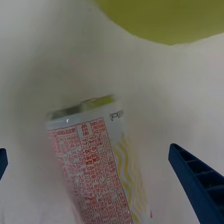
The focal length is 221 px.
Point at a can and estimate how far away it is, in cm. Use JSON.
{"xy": [103, 183], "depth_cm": 12.1}
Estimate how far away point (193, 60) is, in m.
0.191
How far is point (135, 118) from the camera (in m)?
0.181
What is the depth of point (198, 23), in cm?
17.9
